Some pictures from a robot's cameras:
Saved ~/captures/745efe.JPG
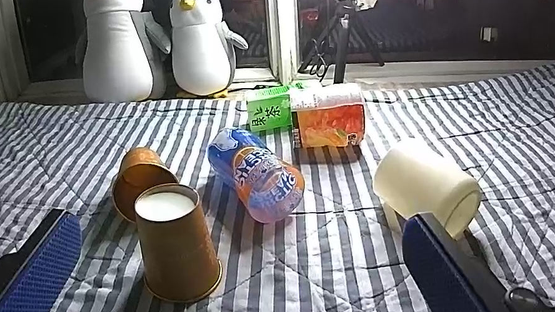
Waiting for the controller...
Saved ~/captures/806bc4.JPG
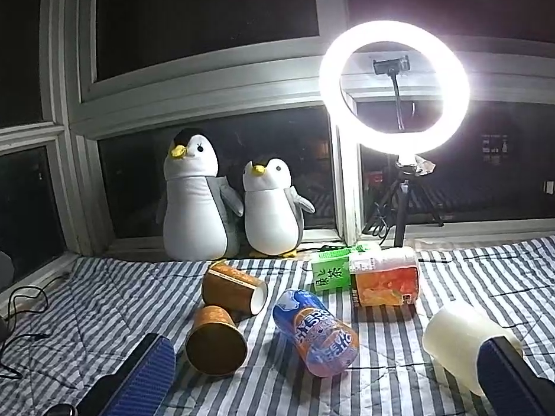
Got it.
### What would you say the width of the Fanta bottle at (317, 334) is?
2.3 in

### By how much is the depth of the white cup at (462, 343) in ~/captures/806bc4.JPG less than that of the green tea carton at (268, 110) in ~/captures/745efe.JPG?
9.1 in

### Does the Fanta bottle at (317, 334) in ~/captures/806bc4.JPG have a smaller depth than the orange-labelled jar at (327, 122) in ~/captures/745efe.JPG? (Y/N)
Y

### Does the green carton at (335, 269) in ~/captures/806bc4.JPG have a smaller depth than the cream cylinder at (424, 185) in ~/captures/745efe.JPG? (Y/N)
N

